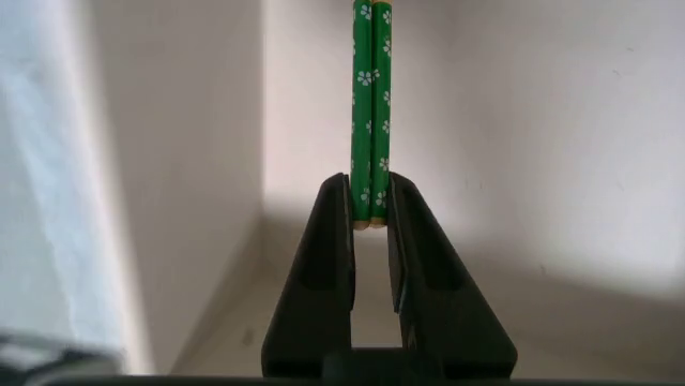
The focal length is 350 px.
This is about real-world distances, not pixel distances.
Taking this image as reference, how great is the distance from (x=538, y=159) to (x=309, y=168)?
0.157 metres

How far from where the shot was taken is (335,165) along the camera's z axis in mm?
264

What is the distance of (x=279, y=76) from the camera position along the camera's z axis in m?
0.245

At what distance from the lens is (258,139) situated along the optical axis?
26.2 centimetres

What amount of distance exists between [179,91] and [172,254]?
86mm

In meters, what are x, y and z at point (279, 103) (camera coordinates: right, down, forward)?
(-0.045, -0.065, 0.254)

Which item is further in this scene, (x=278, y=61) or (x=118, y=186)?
(x=278, y=61)

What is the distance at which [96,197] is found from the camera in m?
0.144

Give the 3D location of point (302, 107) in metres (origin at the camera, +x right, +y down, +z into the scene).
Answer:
(-0.028, -0.061, 0.251)

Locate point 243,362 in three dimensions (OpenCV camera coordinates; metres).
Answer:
(-0.061, 0.106, 0.220)

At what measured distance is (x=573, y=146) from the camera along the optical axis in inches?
8.42

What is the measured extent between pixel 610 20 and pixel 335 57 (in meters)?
0.153

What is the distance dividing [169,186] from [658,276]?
12.09 inches

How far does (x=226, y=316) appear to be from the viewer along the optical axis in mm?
250

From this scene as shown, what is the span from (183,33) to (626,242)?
11.36 inches

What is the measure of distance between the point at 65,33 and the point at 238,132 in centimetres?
11.7

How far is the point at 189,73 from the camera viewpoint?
0.175 meters

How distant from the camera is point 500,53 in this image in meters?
0.205

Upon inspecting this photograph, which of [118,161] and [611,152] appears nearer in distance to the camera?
[118,161]

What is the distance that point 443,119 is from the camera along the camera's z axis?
0.228 metres

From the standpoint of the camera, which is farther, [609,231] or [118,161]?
[609,231]
